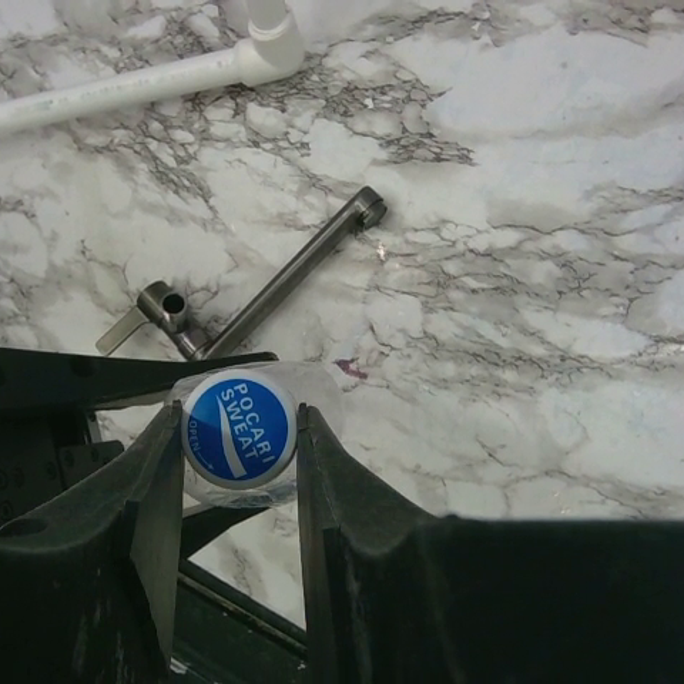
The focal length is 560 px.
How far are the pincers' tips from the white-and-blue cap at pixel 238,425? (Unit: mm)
10
